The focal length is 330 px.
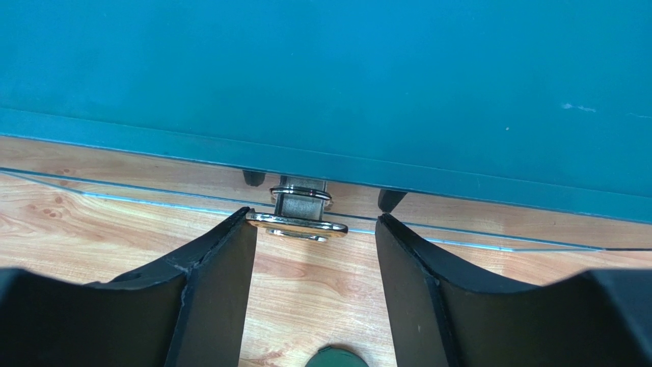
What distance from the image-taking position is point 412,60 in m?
0.11

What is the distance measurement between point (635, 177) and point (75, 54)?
178mm

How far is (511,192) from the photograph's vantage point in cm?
9.6

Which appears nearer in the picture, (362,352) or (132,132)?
(132,132)

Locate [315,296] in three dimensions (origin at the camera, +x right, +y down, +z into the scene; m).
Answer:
(-0.005, 0.083, 0.240)

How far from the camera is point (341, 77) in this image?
0.10 meters

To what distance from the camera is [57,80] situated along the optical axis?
0.320 feet

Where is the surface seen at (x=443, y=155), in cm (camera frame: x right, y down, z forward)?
(3.7, -0.8, 10.0)

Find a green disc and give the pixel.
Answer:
[336, 358]

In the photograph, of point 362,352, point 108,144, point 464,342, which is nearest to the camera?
point 464,342

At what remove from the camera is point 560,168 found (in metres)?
0.10

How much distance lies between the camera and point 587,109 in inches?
4.20

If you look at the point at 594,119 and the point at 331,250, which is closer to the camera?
the point at 594,119

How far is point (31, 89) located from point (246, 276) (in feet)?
0.29

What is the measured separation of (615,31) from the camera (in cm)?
11.4

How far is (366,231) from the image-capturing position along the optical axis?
25.1cm

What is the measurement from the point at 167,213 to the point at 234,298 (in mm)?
171

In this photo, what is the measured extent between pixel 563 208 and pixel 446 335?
60 millimetres
